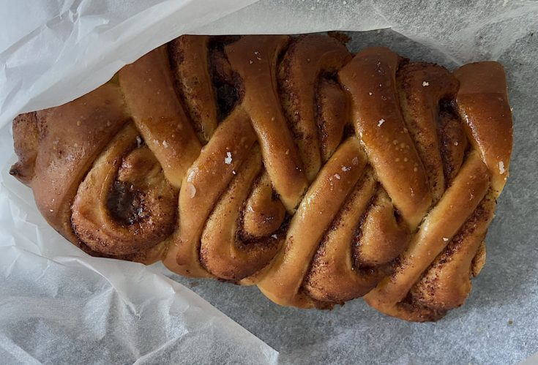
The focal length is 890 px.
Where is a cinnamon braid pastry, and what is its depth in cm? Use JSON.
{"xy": [282, 170], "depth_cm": 46.6}
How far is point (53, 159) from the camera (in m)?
0.467
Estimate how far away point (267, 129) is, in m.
0.464
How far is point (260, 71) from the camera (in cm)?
47.1
